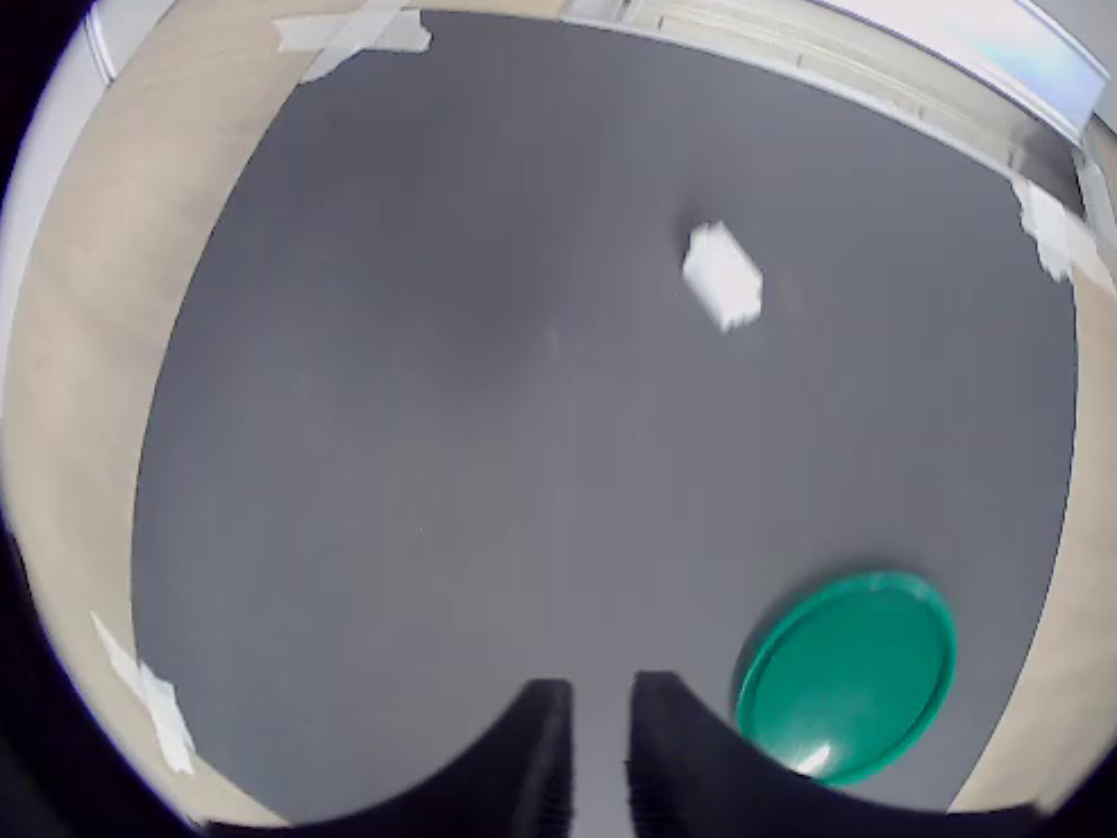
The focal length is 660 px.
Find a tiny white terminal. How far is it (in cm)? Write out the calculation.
Position in the image: (725, 273)
Endpoints: (691, 233), (754, 320)
Size in the image = sqrt((754 - 691)^2 + (320 - 233)^2) = 107 px
Actual size ≈ 3.3 cm
Depth = focal length * actual size / size in the image = 660 * 3.3 / 107 = 20.4 cm
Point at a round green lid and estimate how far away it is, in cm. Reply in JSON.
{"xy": [852, 675], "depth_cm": 17.7}
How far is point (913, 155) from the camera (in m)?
0.24
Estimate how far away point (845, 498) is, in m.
0.20
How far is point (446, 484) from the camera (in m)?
0.19
